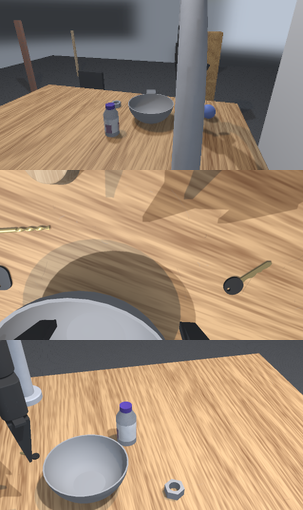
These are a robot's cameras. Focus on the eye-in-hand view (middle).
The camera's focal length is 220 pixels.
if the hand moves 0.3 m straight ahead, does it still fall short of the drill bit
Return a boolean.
False
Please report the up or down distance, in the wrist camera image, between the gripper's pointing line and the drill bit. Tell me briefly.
A correction of 0.025 m up.
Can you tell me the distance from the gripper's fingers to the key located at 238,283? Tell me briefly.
That's about 0.168 m.
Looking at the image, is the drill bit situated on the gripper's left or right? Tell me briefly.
Left!
